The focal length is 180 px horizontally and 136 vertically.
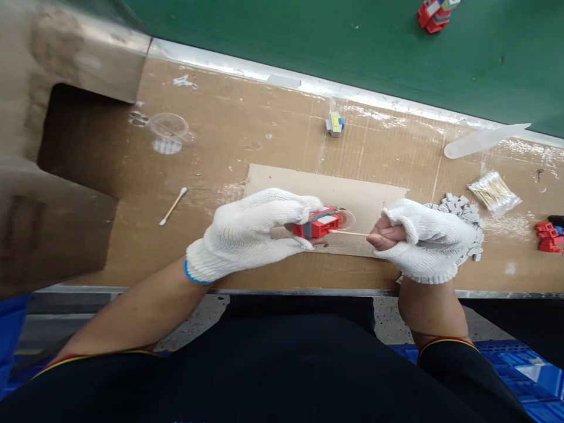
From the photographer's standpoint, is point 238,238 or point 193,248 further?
point 193,248

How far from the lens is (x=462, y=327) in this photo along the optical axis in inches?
8.27

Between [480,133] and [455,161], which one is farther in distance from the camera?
[455,161]

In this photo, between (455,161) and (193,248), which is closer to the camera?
(193,248)

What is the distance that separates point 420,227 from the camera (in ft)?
0.388

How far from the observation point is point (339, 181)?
0.878ft

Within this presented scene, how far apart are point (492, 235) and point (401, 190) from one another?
22.5cm

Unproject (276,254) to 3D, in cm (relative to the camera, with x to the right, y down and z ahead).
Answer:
(-0.4, 5.5, 18.3)

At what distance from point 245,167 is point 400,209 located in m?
0.218

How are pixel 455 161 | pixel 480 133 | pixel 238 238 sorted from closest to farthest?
pixel 238 238
pixel 480 133
pixel 455 161

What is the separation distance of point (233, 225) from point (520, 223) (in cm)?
50.1

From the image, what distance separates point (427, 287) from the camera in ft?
0.602

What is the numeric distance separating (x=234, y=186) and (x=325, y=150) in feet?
0.484

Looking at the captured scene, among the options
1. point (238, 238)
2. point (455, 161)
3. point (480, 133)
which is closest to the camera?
point (238, 238)

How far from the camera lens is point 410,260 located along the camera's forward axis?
0.436 ft

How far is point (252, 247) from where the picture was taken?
174 millimetres

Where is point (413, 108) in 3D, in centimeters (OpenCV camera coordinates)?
(21.0, -22.2, 25.7)

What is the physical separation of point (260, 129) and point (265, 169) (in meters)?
0.074

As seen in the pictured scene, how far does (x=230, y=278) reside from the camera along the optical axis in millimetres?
290

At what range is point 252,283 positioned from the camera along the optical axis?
0.288m

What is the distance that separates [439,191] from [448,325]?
0.264m

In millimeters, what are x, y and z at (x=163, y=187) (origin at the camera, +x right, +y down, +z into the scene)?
(-148, -41, 287)

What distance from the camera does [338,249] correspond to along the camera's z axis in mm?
270
